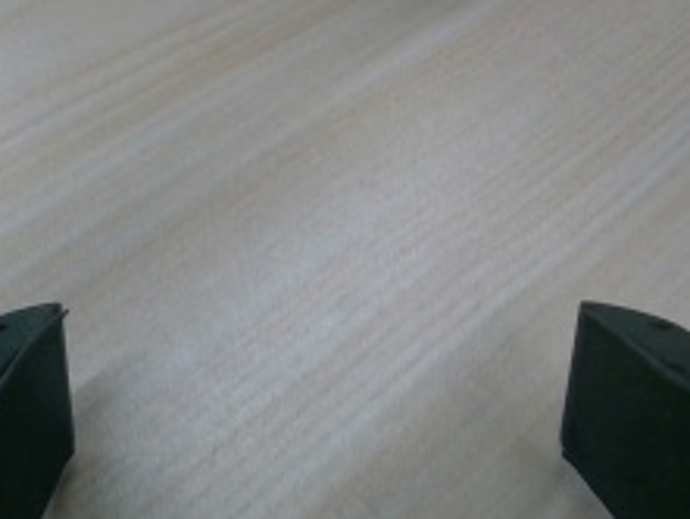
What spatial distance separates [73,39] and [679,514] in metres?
0.14

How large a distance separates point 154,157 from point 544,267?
7.6 centimetres

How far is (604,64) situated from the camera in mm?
159

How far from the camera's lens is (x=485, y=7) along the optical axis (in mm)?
164

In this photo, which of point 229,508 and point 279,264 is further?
point 279,264

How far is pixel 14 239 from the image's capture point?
0.382ft

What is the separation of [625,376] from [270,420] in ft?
0.17

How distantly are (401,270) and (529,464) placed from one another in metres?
0.04

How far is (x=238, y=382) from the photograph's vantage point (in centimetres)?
10.9

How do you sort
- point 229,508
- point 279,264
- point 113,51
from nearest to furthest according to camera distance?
point 229,508 < point 279,264 < point 113,51

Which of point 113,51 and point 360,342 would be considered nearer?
point 360,342

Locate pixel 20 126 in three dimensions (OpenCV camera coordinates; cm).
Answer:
(-6.4, -2.6, 12.9)

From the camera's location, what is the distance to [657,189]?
0.14 m

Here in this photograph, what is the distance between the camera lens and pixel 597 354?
0.291 ft

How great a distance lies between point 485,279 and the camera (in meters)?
0.13

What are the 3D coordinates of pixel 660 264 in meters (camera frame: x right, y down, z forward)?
(0.058, 0.001, 0.133)

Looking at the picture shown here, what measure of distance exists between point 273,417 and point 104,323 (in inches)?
1.29

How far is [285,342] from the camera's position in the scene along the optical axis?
0.11 metres

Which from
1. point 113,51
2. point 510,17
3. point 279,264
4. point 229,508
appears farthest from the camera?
point 510,17

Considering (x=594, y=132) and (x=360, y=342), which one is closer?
(x=360, y=342)

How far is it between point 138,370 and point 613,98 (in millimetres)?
114

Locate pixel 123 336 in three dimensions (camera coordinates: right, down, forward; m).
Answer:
(-0.037, 0.013, 0.110)

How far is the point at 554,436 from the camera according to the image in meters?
0.11
